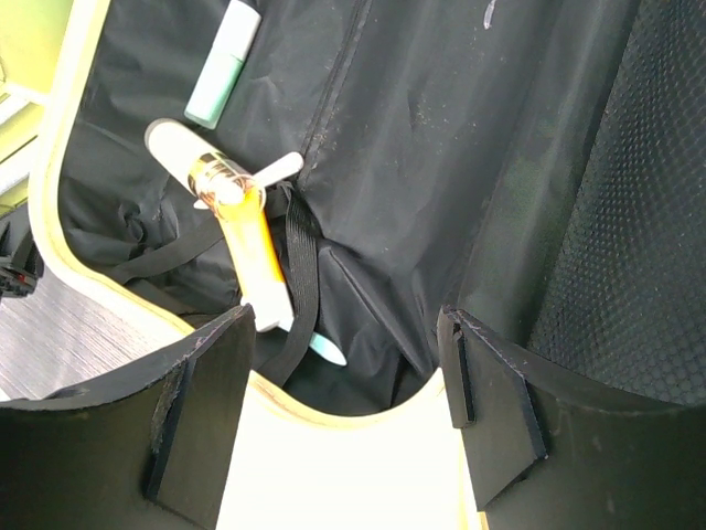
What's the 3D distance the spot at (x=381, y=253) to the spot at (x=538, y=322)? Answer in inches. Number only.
6.2

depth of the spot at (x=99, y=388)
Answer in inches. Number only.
3.0

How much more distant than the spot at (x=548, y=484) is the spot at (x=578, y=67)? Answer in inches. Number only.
4.7

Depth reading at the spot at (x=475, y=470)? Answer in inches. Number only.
4.4

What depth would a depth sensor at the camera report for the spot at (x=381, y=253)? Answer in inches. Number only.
13.2

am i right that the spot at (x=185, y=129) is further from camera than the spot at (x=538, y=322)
Yes

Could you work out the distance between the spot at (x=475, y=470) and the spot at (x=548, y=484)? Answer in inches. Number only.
1.8

